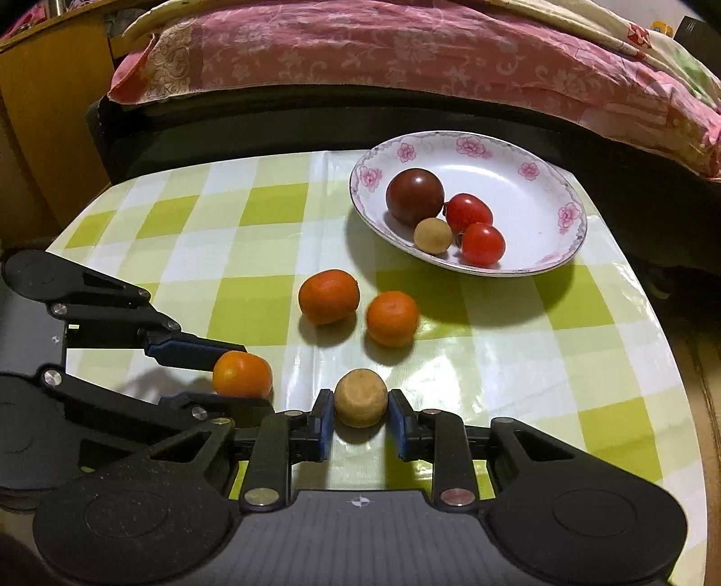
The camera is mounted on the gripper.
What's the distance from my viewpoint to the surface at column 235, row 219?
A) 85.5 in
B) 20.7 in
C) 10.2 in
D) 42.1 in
C)
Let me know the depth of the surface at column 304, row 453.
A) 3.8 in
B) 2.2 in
A)
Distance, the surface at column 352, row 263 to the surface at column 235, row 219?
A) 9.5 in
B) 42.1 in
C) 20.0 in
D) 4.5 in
D)
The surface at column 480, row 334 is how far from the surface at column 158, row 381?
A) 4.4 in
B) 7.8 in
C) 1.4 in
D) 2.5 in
B)
